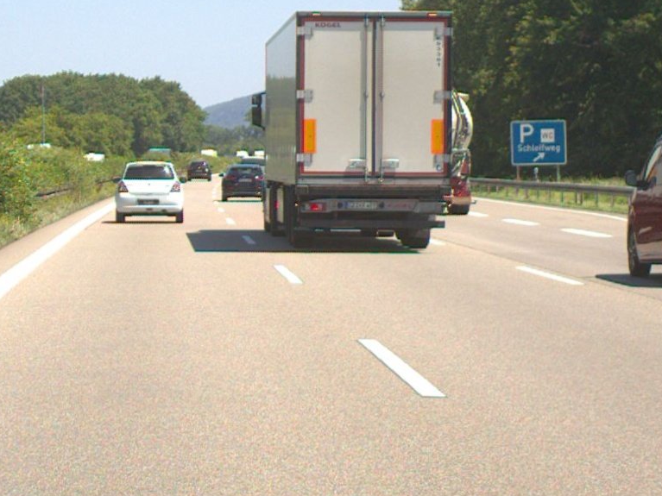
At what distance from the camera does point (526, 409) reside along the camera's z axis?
59.3 feet

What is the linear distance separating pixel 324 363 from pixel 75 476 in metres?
8.00

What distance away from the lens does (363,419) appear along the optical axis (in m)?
17.2

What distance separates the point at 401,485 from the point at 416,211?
35830 millimetres

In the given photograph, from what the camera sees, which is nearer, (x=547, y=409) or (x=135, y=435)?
(x=135, y=435)

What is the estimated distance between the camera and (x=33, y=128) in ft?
209

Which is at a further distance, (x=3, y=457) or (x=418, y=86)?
(x=418, y=86)

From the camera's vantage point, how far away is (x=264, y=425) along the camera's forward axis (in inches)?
664

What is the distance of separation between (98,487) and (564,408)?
5155mm

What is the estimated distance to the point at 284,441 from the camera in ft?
52.3

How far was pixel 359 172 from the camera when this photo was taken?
48.1 metres

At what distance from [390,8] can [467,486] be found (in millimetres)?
34651

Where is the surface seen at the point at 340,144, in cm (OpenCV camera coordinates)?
(15, -167, 4825)

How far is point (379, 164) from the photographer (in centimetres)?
4838

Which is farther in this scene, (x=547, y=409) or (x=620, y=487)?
(x=547, y=409)

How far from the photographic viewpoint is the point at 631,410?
18073 millimetres

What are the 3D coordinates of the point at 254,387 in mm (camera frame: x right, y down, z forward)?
(-507, 917, 19522)

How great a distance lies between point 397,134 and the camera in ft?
158

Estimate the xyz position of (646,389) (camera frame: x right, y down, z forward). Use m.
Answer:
(2.09, 0.93, 19.76)

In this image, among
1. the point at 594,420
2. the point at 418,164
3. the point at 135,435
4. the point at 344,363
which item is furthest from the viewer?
the point at 418,164

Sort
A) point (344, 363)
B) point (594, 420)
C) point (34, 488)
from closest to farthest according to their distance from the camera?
1. point (34, 488)
2. point (594, 420)
3. point (344, 363)

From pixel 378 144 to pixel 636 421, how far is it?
31.0 m

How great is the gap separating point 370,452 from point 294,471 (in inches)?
38.7
